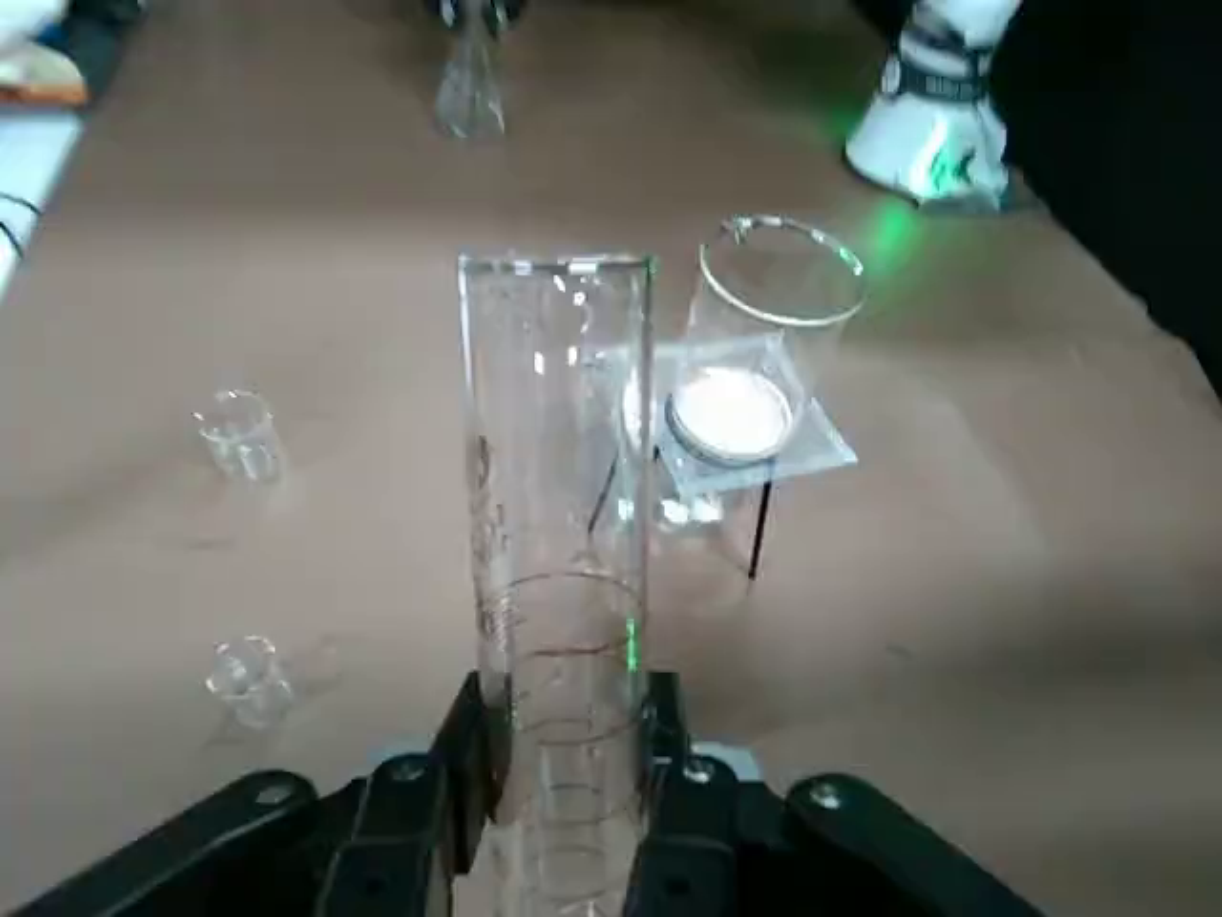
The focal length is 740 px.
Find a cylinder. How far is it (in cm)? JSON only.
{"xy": [558, 333], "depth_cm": 11.5}
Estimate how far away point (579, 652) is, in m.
0.132
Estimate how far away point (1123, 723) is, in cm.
52.9
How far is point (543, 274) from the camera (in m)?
0.112
